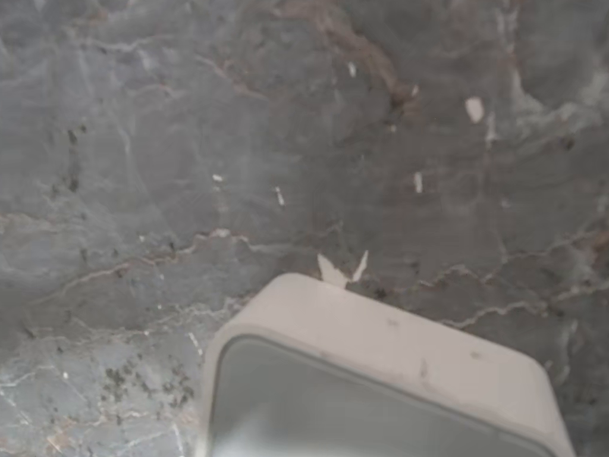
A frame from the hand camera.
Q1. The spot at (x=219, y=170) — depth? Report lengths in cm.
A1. 9.2 cm

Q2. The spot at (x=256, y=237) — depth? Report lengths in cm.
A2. 9.3 cm

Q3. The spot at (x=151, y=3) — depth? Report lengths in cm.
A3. 8.8 cm

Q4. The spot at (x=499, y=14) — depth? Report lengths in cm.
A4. 6.5 cm

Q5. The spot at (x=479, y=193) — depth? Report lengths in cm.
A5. 7.3 cm

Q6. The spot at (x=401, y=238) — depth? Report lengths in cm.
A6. 8.1 cm

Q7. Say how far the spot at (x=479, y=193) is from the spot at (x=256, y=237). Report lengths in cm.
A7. 4.9 cm

